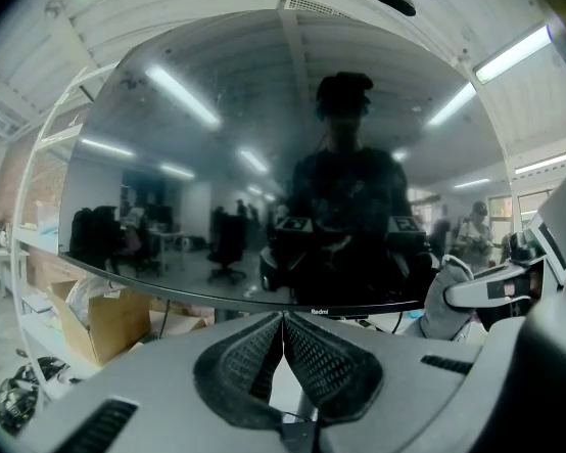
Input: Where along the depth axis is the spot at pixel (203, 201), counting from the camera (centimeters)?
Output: 21.2 centimeters, roughly.
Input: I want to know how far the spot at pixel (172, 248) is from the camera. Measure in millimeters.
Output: The camera is 207 millimeters from the spot at pixel (172, 248).
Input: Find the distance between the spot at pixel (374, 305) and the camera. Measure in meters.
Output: 0.192 meters or so.
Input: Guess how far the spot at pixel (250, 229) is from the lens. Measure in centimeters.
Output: 20.9 centimeters or so.
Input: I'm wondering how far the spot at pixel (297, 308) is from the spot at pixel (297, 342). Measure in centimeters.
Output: Best guess: 10.8 centimeters.
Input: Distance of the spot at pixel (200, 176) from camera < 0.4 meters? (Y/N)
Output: Y
